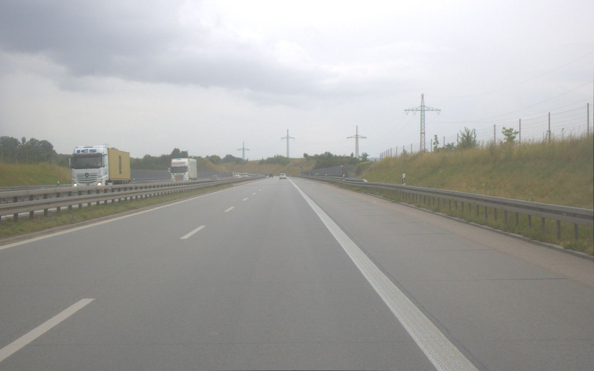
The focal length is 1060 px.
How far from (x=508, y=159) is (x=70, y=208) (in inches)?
738

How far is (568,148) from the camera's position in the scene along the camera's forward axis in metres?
36.5

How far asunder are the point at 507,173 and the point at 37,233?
65.2 feet

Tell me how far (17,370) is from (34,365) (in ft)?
0.49

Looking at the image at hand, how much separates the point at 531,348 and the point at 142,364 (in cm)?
335

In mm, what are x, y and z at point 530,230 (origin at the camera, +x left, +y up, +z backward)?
(-5618, -1151, -25309)

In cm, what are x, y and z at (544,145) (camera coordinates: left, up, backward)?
(-939, 137, -3993)

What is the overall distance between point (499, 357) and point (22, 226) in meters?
22.6

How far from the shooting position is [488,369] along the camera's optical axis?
8.17 m

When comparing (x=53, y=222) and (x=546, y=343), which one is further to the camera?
(x=53, y=222)

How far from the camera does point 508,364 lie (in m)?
8.40

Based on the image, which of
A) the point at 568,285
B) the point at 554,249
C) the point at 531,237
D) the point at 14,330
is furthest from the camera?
the point at 531,237

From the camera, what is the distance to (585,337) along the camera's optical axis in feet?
32.0

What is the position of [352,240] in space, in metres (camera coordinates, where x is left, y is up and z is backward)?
(-1.27, -1.28, -23.39)

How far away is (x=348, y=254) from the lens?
19.4 meters

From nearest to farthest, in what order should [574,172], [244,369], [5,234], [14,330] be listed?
[244,369] < [14,330] < [5,234] < [574,172]

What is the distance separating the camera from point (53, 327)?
10484mm

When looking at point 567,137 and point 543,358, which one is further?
point 567,137

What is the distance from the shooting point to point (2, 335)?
1004 centimetres

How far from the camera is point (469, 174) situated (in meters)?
48.9

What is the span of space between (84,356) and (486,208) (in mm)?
23622

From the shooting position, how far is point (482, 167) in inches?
1960

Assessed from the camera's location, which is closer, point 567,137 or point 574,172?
point 574,172
